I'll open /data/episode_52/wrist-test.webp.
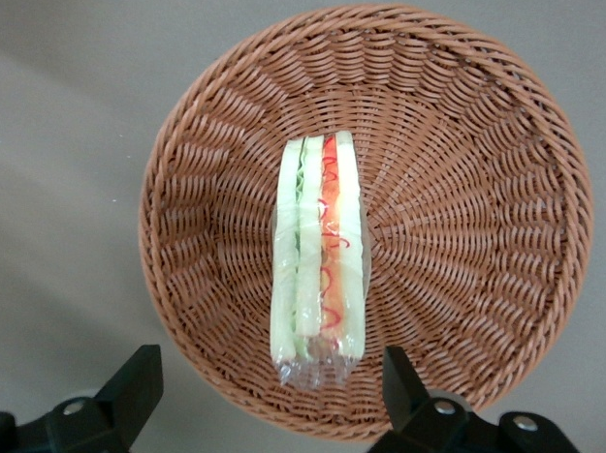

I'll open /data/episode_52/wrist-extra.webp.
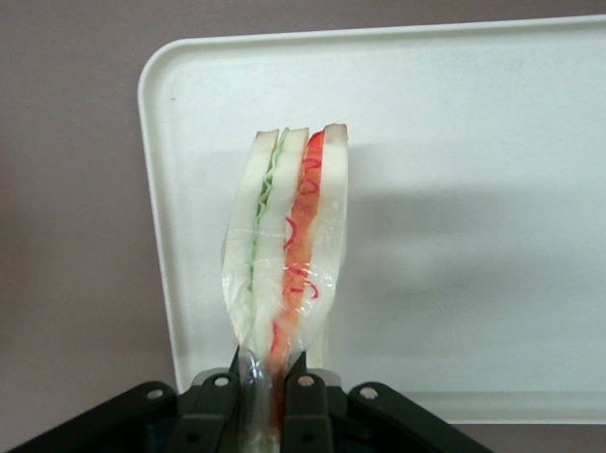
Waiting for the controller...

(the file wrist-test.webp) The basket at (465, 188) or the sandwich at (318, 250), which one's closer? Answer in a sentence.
In the depth comparison of the sandwich at (318, 250) and the basket at (465, 188), the closer one is the sandwich.
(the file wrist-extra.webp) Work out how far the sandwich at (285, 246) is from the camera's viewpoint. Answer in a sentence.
The sandwich at (285, 246) is at a depth of 15.0cm.
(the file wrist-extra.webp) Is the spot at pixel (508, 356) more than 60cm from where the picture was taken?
No.
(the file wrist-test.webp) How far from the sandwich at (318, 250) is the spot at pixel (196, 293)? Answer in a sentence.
distance from the spot at pixel (196, 293) to the sandwich at (318, 250) is roughly 12.5cm
